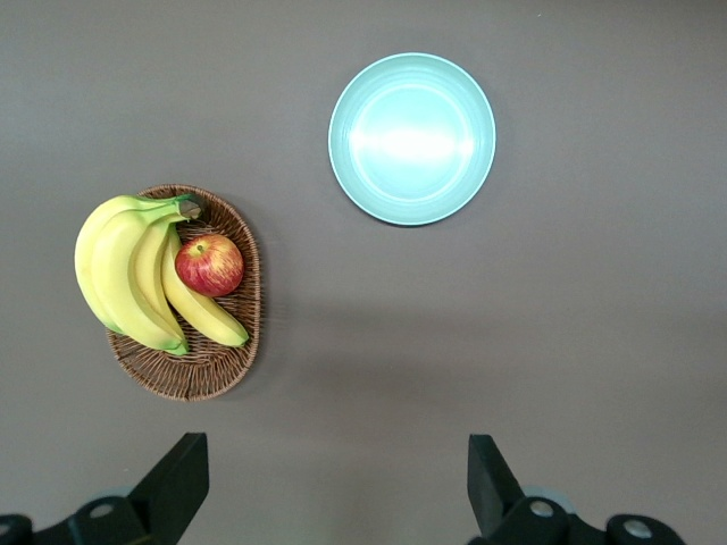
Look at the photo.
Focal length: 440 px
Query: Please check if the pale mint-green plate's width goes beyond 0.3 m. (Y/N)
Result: N
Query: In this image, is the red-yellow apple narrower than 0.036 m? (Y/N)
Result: N
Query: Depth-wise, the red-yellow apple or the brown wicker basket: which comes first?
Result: It looks like the red-yellow apple is nearer.
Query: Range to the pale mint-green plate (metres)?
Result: Depth: 0.535 m.
